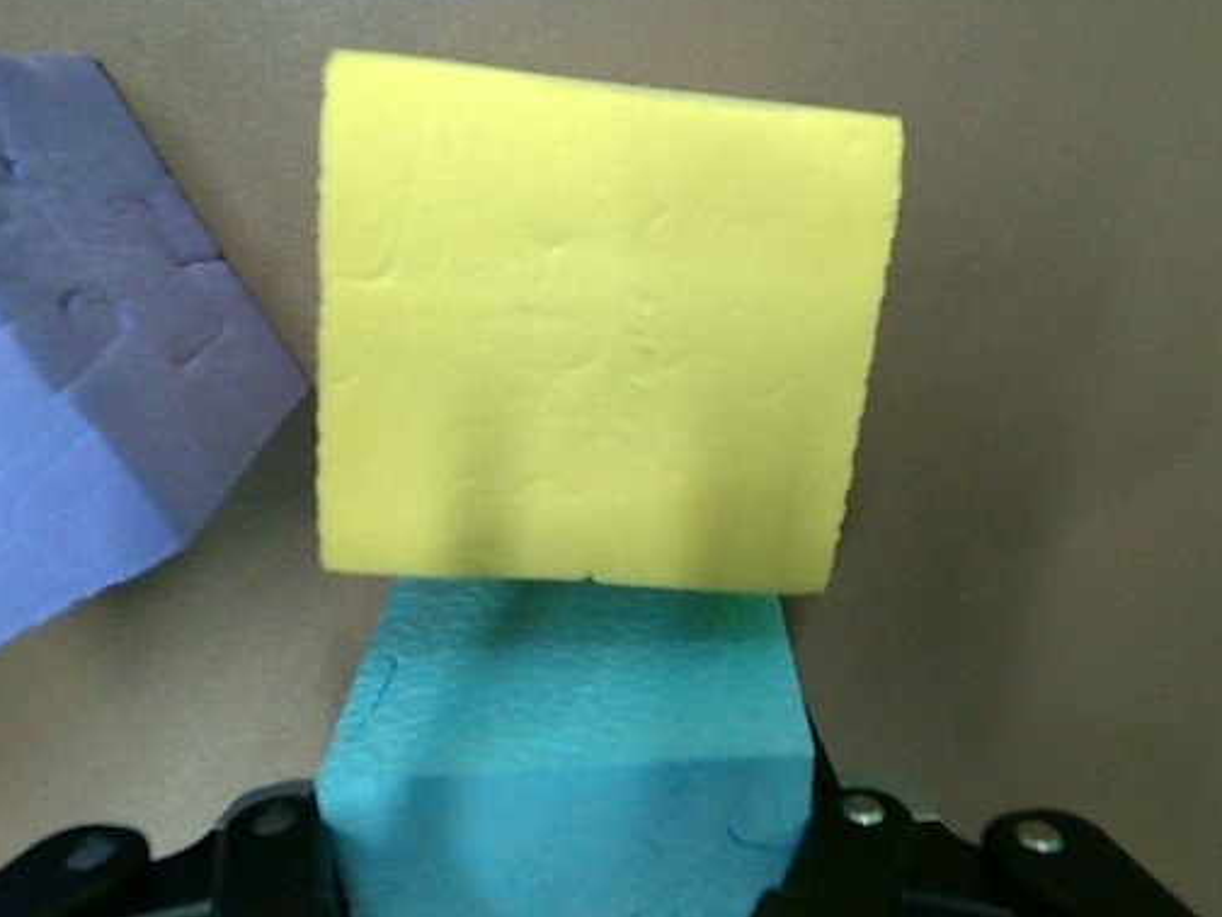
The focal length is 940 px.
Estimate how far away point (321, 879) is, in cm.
9.7
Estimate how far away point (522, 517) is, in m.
0.111
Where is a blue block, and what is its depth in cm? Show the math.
Position in the image: (578, 760)
Edges: (323, 767), (813, 767)
Apparent size = 813 - 323 = 490 px
Actual size ≈ 5.8 cm
Distance = focal length · actual size / apparent size = 940 · 5.8 / 490 = 11.1 cm
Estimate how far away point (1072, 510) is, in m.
0.182
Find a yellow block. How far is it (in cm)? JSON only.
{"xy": [602, 348], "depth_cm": 10.5}
